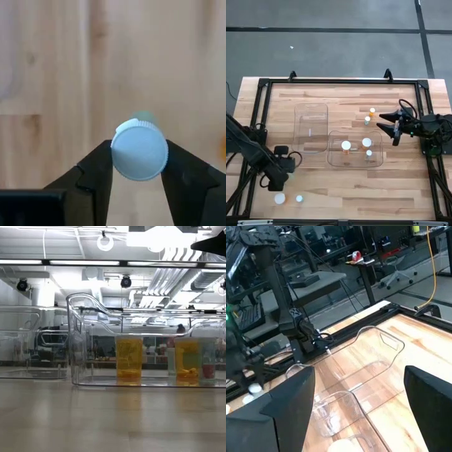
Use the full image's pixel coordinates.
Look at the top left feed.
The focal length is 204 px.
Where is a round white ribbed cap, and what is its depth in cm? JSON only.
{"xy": [138, 150], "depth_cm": 8.9}
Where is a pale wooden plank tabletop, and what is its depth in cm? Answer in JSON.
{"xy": [43, 75], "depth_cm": 18.1}
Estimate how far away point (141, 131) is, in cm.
8.8
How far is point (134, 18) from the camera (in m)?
0.181
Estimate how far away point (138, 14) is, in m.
0.181
